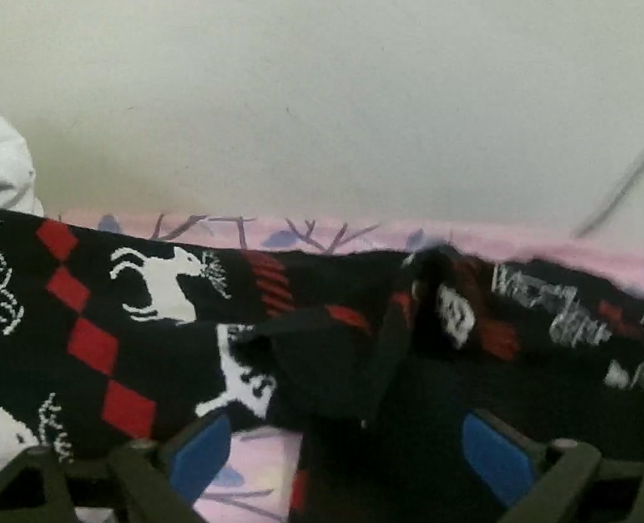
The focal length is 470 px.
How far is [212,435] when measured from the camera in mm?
117

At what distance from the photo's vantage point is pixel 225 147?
35.3 centimetres

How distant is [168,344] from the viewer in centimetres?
19.3

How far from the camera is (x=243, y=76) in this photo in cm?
32.8

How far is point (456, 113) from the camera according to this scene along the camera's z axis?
348mm

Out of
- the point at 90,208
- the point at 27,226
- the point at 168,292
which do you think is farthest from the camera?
the point at 90,208

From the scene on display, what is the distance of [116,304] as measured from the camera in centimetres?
19.8

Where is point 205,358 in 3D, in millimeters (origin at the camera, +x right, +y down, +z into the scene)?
(-50, 41, 195)

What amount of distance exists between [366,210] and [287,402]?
22.2 centimetres

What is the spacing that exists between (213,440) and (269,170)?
10.79 inches

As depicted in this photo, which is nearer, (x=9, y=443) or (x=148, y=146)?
(x=9, y=443)

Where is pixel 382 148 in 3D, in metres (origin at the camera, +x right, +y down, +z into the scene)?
(0.047, -0.089, 0.361)

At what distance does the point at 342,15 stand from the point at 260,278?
200mm

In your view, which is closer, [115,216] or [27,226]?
[27,226]

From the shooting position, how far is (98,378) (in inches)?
6.59

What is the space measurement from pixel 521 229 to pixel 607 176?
10.1 centimetres

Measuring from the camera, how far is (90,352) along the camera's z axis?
17.2 centimetres

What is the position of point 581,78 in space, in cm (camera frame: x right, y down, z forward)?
(21.4, -16.0, 33.3)

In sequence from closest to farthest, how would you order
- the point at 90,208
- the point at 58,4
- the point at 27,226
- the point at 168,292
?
the point at 27,226 → the point at 168,292 → the point at 58,4 → the point at 90,208

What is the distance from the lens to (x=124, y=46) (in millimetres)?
307

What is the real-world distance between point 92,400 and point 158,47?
26.2 centimetres

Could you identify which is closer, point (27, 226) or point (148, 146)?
point (27, 226)

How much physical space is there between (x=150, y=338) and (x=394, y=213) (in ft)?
0.82
